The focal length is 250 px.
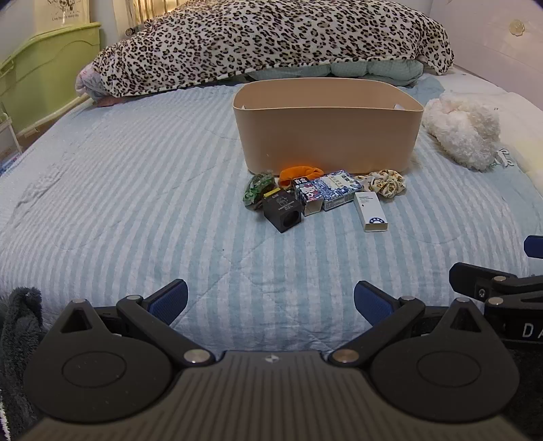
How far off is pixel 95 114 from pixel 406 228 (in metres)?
1.081

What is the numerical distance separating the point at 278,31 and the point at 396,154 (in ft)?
2.069

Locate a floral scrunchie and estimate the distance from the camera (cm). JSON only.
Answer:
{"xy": [385, 181], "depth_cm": 34.0}

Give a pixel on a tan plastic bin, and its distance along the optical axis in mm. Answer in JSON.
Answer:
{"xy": [326, 136], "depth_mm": 325}

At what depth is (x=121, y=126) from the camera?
60.7cm

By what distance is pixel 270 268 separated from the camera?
0.908ft

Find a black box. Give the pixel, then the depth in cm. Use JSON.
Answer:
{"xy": [282, 210], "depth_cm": 29.3}

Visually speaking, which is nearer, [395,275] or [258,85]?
[395,275]

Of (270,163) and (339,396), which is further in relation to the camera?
(270,163)

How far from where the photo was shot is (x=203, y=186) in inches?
14.80

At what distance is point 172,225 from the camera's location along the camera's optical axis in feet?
1.054

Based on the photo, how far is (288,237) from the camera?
30.1 cm

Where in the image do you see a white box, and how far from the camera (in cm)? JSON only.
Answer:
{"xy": [371, 210], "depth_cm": 30.1}

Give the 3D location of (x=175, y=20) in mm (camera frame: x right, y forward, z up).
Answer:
(-375, 698, 775)

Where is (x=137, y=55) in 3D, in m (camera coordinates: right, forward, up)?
(-0.515, 0.711, 0.630)

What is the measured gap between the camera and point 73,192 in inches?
15.49

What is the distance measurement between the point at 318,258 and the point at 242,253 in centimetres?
8.6

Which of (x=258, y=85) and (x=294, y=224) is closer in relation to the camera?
(x=294, y=224)

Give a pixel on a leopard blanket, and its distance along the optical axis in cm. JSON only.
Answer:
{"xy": [272, 41], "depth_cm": 68.3}

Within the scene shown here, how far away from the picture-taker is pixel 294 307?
0.830 ft

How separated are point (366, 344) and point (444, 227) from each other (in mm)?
316

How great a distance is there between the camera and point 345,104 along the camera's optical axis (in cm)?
46.7

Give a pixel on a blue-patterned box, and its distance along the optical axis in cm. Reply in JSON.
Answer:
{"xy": [341, 188], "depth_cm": 32.5}
